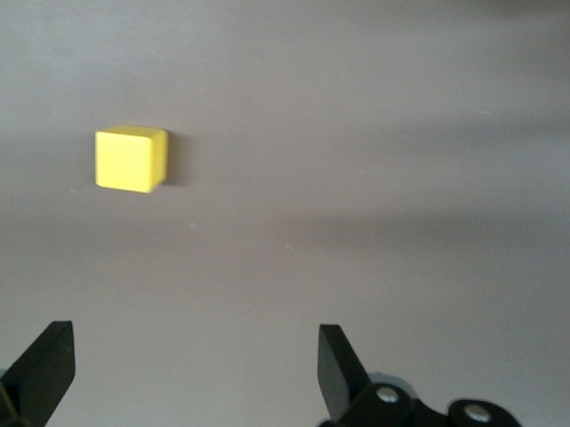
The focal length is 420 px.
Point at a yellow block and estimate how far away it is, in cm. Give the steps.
Position in the image: (130, 151)
Opposite edges: (96, 157), (166, 160)
Apparent span = sqrt((166 - 96)^2 + (160 - 157)^2) = 70 px
True span ≈ 6.4 cm
Depth = focal length * true span / apparent span = 420 * 6.4 / 70 = 38.4 cm
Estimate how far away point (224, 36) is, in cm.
36.9
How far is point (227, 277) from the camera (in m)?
0.431
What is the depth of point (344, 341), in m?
0.132
